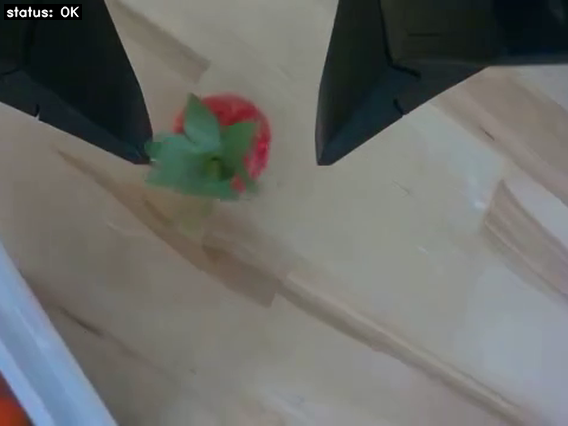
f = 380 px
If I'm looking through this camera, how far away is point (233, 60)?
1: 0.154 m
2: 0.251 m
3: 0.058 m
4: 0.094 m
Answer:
1
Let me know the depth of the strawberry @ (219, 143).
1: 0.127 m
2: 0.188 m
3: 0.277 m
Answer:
1
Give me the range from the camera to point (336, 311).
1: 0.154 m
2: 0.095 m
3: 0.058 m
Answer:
1
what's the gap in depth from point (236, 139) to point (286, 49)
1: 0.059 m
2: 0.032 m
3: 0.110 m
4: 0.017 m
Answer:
2
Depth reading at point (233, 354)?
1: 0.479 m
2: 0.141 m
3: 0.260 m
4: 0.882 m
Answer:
2
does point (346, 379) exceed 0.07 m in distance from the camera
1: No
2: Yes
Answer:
2
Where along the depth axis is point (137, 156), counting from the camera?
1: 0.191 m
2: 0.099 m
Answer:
2
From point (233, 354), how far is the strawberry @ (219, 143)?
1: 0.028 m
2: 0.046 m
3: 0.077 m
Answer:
3
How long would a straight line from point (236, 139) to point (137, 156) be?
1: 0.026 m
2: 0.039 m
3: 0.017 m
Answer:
2
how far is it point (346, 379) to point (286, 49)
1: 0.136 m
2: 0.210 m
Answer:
1
